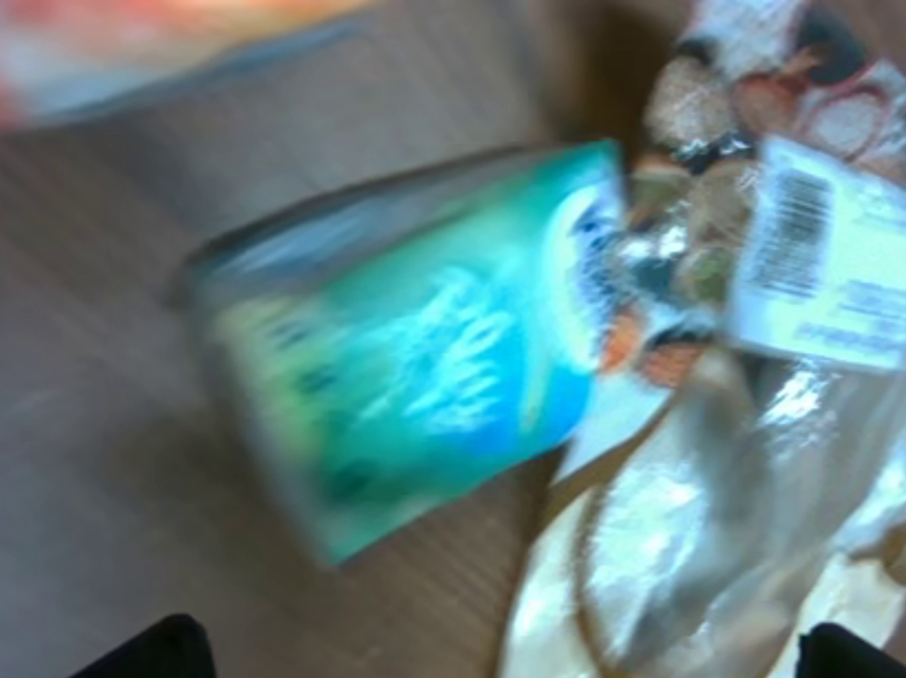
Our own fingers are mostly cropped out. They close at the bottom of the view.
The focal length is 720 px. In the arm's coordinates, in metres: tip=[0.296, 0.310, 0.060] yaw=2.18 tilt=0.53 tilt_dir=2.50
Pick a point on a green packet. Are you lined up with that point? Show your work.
Green packet: at (403, 305)
Spot straight below the gripper: (406, 529)
Offset right in the image ≈ 0.001 m
Offset up in the image ≈ 0.041 m
Image right, in the arm's axes = (cos(yaw), sin(yaw)) = (cos(2.18), sin(2.18)) = (-0.572, 0.820)
Image up, in the arm's axes = (-sin(yaw), cos(yaw)) = (-0.820, -0.572)
Move = offset right × image right + offset up × image up = 0.001 × (-0.572, 0.820) + 0.041 × (-0.820, -0.572) = (-0.034, -0.023) m
Goal = tip + move = (0.296, 0.310) + (-0.034, -0.023) = (0.262, 0.287) m
Distance to move = √((-0.034)² + (-0.023)²) = 0.041 m
Lined up (within 0.02 m)? 0.041 ≥ 0.02, so no
